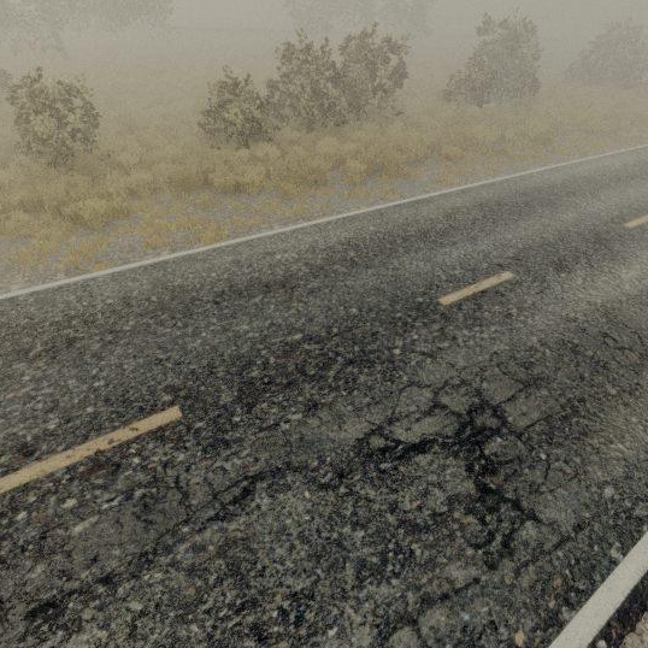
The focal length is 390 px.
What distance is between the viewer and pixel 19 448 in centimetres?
380

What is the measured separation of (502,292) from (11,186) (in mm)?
10897

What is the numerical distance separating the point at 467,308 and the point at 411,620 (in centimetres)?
430

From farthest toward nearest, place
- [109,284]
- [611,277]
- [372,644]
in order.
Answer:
[611,277]
[109,284]
[372,644]

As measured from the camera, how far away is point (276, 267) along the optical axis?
6.76m

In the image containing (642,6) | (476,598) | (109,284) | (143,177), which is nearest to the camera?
(476,598)

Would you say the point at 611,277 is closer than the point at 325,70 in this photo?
Yes

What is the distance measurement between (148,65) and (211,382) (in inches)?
1055

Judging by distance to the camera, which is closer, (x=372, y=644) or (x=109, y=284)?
(x=372, y=644)

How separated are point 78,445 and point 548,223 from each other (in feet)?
31.1

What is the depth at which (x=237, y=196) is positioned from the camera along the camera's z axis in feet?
31.9

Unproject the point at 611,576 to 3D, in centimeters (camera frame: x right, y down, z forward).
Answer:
(249, 219, 317)

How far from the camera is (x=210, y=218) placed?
8.49m

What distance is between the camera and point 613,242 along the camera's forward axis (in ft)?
26.1

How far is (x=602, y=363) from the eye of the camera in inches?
204

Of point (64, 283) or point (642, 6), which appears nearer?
point (64, 283)

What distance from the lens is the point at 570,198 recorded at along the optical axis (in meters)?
9.92

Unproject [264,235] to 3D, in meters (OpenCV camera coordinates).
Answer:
(-1.18, -1.74, 7.85)

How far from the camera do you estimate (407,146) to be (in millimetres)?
12240

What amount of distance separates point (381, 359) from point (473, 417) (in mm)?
1323

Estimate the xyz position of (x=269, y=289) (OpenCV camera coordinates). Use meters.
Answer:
(-0.87, -0.52, 6.19)

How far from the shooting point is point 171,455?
380cm
